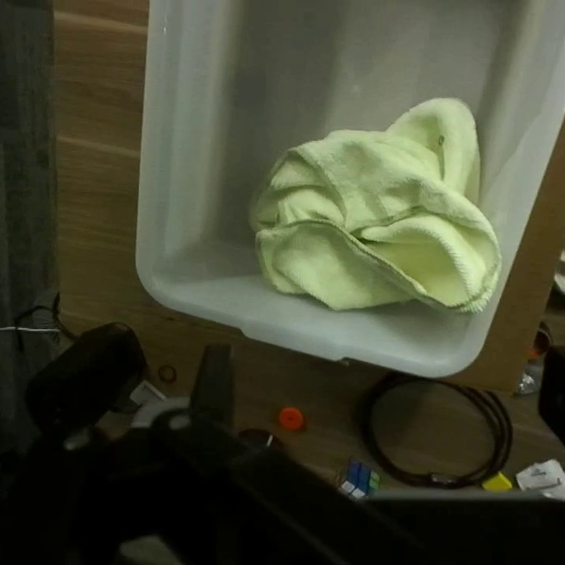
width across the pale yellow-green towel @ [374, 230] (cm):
16.0
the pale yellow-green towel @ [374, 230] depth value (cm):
42.5
